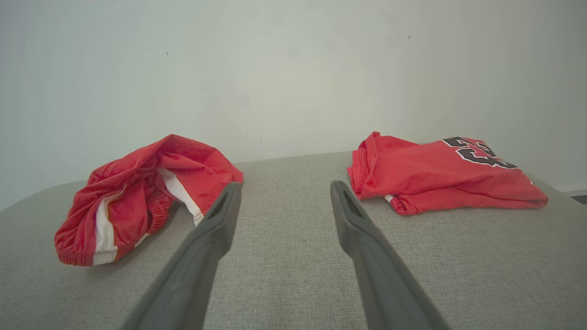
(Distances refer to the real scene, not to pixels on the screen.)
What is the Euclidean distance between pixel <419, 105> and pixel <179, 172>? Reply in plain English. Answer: 57.3 centimetres or so.
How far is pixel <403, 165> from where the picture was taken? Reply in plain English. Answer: I'd say 29.8 centimetres.
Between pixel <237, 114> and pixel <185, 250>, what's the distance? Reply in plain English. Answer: Roughly 57.6 centimetres.
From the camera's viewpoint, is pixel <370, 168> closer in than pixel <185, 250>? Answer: no
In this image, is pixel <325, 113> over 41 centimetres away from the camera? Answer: yes
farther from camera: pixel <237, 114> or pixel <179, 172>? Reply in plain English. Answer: That would be pixel <237, 114>.
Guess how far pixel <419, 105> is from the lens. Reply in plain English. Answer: Roughly 56.6 centimetres.
